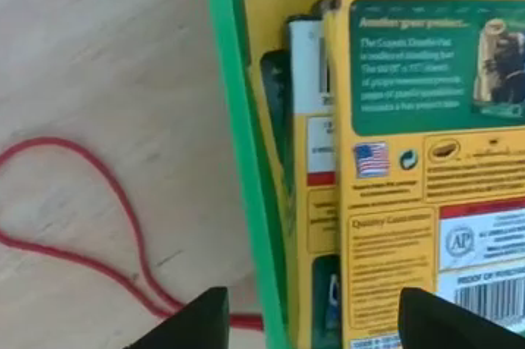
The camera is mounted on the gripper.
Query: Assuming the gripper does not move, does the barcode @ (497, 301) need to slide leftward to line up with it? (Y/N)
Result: Y
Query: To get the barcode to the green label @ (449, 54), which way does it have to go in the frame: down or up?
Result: up
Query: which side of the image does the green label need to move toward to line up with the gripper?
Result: left
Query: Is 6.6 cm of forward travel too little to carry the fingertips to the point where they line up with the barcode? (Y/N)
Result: N
